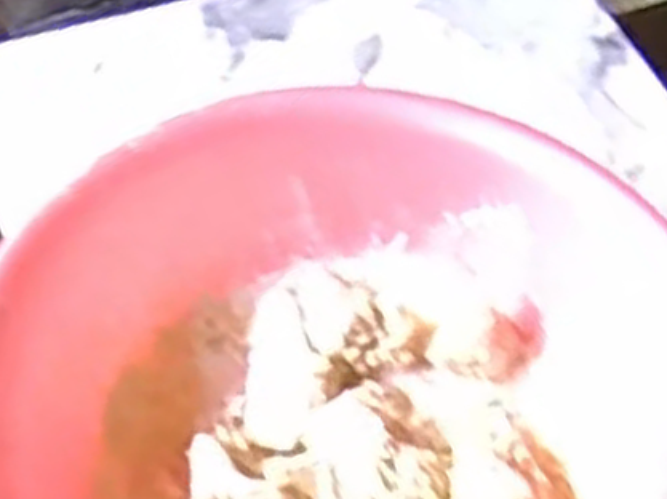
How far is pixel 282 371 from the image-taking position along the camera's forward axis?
71.6 cm

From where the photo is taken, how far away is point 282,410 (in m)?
0.702

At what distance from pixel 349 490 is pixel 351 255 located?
181 mm

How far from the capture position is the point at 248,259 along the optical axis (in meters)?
0.768

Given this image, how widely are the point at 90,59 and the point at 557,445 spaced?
44.7 centimetres

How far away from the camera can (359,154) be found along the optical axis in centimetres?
74.6

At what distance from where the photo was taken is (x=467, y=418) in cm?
73.0

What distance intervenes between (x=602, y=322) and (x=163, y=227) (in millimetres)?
273

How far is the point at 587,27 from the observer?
95.5cm

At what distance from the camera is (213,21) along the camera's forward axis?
0.937m

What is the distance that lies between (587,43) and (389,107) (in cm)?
27.8

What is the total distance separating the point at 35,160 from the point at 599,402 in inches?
18.69

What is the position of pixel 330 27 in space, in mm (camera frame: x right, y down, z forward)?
(-2, -172, 939)

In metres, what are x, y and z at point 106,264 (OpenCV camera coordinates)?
(-0.126, 0.009, 0.674)

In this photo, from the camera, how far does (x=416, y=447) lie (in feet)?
2.239

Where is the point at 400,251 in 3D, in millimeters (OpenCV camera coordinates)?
(44, 2, 778)

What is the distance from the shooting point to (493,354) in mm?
752

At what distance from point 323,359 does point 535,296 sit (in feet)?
0.458
